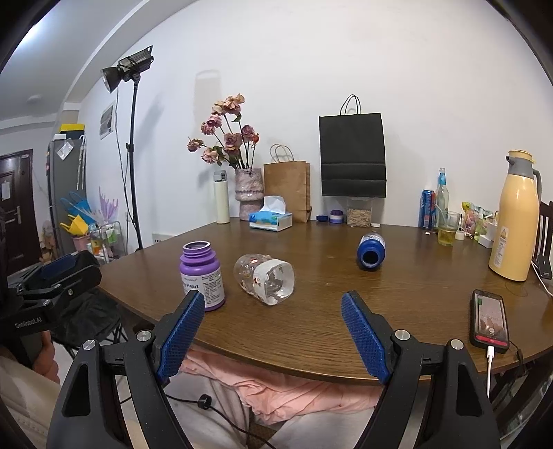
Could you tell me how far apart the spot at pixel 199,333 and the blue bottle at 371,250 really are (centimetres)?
34.5 centimetres
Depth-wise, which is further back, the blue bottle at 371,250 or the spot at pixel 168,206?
the spot at pixel 168,206
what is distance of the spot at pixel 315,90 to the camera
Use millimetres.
786 millimetres
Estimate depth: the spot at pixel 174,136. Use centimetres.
114.0 centimetres
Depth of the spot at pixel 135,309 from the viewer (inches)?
11.4 inches
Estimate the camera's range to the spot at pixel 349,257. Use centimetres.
49.8 centimetres
